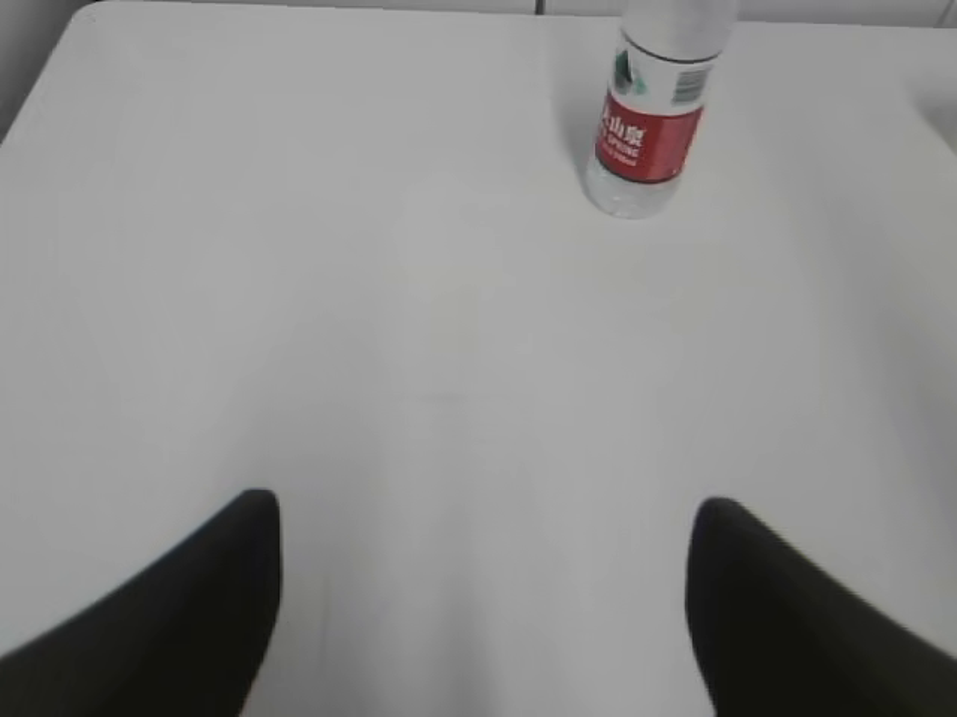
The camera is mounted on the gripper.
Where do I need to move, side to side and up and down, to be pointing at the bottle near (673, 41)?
Right: 4.0 inches; up: 3.0 inches.
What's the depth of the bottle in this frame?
15.9 inches.
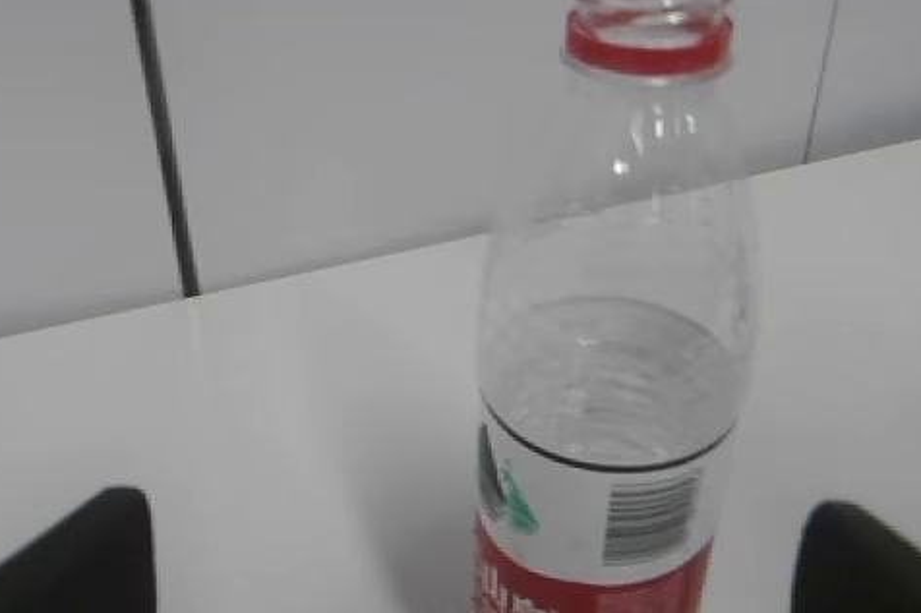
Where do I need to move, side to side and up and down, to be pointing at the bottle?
Right: 1.1 inches; up: 0.3 inches.
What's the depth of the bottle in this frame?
7.4 inches.
